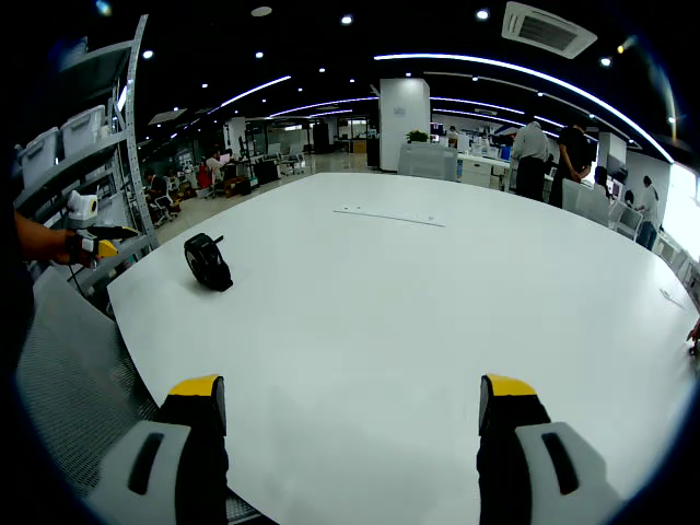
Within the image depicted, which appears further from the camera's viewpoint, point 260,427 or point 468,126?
point 468,126

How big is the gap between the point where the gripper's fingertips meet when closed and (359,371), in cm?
9.8

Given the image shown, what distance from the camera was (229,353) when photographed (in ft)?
0.760

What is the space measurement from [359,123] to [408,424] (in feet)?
22.334

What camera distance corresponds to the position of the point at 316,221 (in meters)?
0.559

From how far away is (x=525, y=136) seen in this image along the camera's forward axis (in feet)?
5.878

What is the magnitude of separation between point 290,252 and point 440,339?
0.312 meters

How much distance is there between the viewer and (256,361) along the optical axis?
8.86 inches

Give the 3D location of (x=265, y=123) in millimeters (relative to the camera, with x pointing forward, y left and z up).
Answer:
(5351, 2528, 4264)

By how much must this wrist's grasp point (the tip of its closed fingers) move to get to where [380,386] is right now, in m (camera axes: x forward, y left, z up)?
(0.073, -0.022, -0.048)

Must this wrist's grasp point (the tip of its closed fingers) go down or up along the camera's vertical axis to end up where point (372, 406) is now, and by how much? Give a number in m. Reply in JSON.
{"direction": "down", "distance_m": 0.060}

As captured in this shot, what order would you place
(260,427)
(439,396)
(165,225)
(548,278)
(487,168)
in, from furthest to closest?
(165,225) > (487,168) > (548,278) > (439,396) > (260,427)

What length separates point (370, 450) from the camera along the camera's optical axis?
0.478 feet

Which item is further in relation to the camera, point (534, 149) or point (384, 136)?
point (384, 136)

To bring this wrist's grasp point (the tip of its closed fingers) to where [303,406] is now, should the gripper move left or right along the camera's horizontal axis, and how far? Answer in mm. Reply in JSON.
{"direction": "left", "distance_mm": 49}

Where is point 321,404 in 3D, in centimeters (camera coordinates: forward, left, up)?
(18.5, 2.9, -12.2)

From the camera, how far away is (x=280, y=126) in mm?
5481

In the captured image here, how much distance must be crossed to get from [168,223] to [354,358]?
451.6 centimetres

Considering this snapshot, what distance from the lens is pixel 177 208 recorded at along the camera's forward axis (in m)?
3.428

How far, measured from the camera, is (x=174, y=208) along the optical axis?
3359 millimetres

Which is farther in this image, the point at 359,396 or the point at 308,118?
the point at 308,118

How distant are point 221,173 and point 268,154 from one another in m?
1.687

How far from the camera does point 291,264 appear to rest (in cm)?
39.3

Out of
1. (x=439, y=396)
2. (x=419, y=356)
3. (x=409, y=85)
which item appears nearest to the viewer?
(x=439, y=396)

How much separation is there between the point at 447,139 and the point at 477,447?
6066 millimetres

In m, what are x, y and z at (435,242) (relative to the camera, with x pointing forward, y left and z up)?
(0.443, -0.167, 0.057)

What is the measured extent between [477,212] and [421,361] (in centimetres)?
55.5
